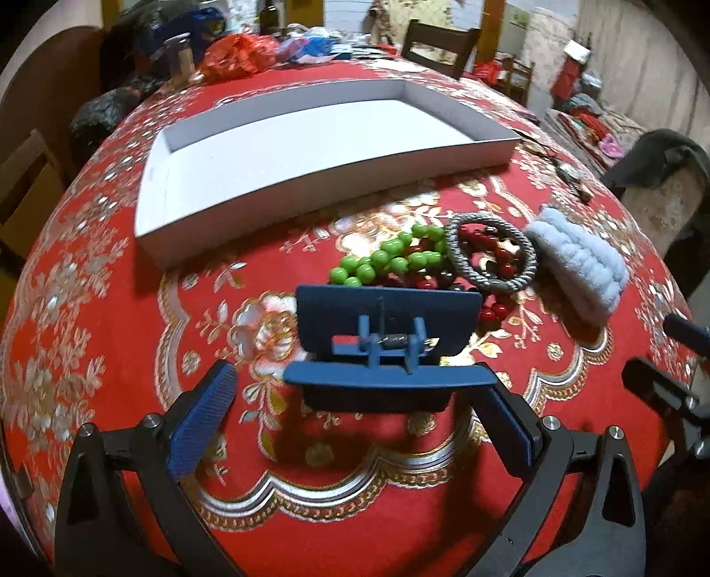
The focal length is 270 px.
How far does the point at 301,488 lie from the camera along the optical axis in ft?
0.290

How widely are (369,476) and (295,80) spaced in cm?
59.3

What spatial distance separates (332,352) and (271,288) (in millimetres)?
59

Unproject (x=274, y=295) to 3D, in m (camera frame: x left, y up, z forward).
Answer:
(0.040, -0.003, 0.139)

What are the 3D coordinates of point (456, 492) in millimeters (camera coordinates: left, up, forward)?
(-45, -86, 86)

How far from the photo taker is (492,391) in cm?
8.6

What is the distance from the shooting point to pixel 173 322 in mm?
128

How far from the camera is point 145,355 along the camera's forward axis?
0.115 meters

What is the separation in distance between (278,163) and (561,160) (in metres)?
0.340

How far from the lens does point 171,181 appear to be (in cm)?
20.4

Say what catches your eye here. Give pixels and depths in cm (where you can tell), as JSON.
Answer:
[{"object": "pale blue fluffy scrunchie", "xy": [576, 266], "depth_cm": 12.2}, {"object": "blue hair clip", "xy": [386, 341], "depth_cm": 8.8}, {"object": "grey rope bracelet", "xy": [457, 257]}, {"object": "empty white box", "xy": [266, 208], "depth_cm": 15.3}]

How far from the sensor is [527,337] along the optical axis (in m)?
0.127

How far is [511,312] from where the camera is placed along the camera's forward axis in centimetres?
13.6

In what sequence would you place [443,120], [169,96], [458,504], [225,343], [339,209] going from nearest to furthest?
1. [458,504]
2. [225,343]
3. [339,209]
4. [443,120]
5. [169,96]

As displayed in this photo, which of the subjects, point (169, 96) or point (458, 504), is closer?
point (458, 504)

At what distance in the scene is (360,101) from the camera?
312 millimetres

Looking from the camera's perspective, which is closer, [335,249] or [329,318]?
[329,318]

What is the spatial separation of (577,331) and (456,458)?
0.114 meters
